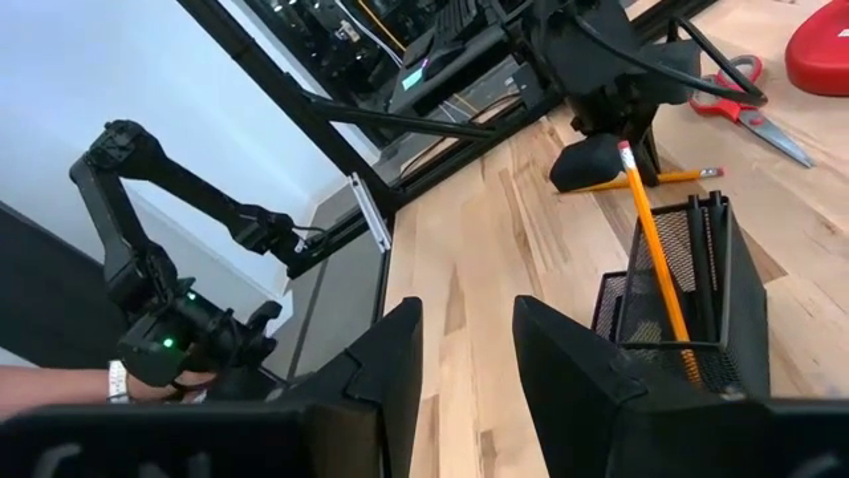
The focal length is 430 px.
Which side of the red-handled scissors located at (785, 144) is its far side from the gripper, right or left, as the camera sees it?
right
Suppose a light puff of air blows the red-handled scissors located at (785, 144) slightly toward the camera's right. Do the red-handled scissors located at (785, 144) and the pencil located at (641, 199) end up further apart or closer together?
further apart
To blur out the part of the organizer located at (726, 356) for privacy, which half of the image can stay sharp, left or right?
left
